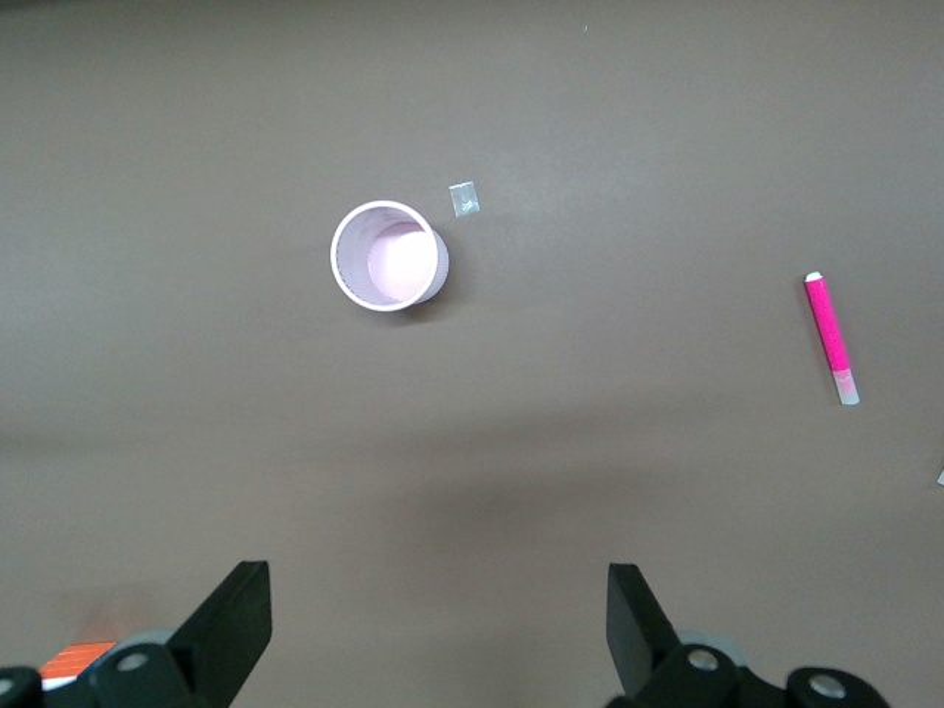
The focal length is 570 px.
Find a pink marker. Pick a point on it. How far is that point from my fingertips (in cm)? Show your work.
Where the fingertips would meet: at (440, 576), depth ≈ 16.4 cm
Pink marker: at (817, 291), depth ≈ 52.9 cm
Forward = object depth - fingertip depth = 52.9 - 16.4 = 36.5 cm
Right of the fingertips ≈ 32.9 cm
Down from the fingertips ≈ -12.7 cm
Distance = √(forward² + right² + down²) = √(36.5² + 32.9² + (-12.7)²) = 50.8 cm
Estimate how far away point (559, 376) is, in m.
0.56
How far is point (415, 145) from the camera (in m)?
0.54
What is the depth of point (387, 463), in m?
0.59
